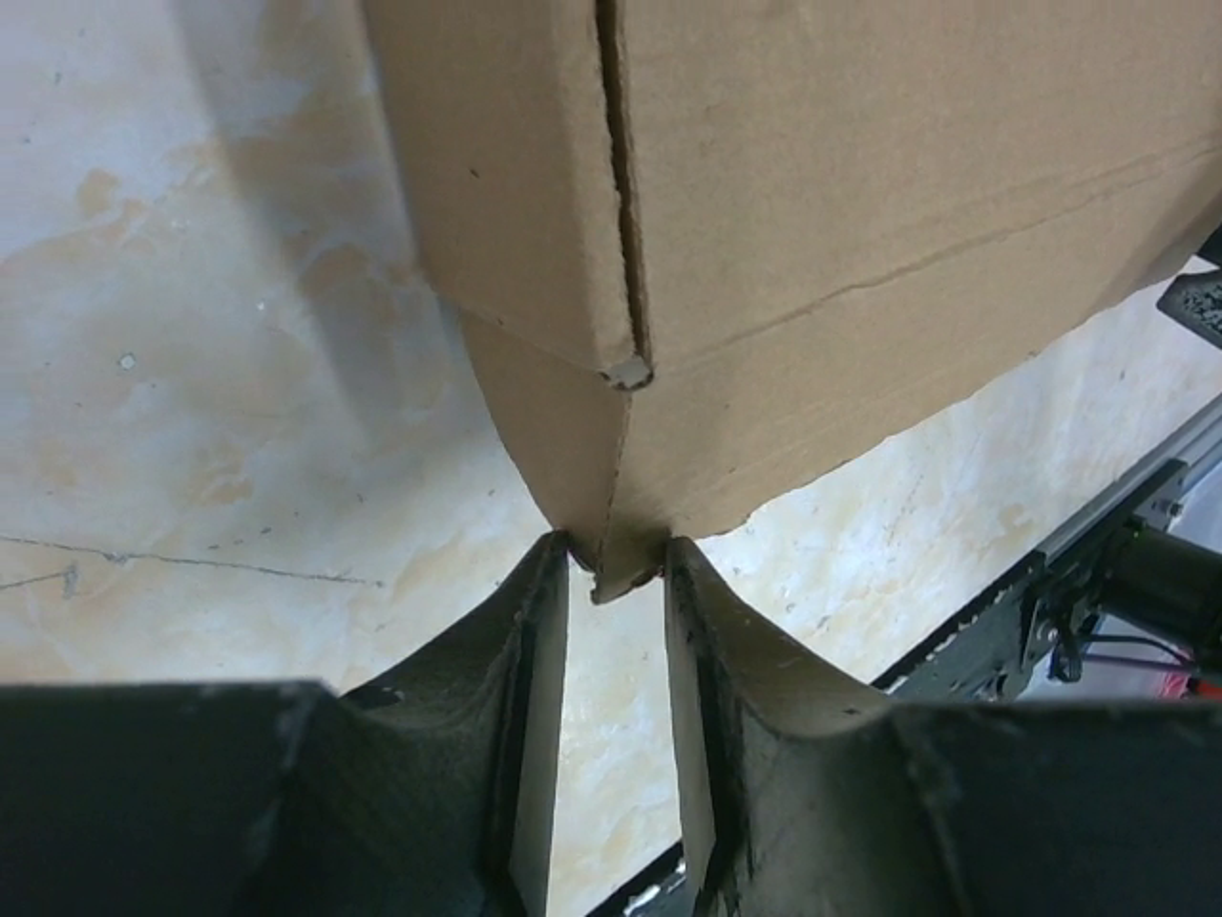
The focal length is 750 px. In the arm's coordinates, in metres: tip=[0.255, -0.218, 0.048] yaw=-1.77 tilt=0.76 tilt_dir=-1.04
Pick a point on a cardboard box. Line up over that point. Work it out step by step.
Cardboard box: at (736, 237)
Going straight down, the gripper lands at: (625, 555)
Offset right in the image ≈ -0.001 m
Offset up in the image ≈ 0.064 m
Image right, in the arm's axes = (cos(yaw), sin(yaw)) = (cos(-1.77), sin(-1.77)) = (-0.198, -0.980)
Image up, in the arm's axes = (-sin(yaw), cos(yaw)) = (0.980, -0.198)
Move = offset right × image right + offset up × image up = -0.001 × (-0.198, -0.980) + 0.064 × (0.980, -0.198) = (0.063, -0.012) m
New position = tip + move = (0.255, -0.218) + (0.063, -0.012) = (0.318, -0.230) m
Length of the move = √(0.063² + (-0.012)²) = 0.064 m
Already lined up (within 0.02 m)? 0.064 ≥ 0.02, so no
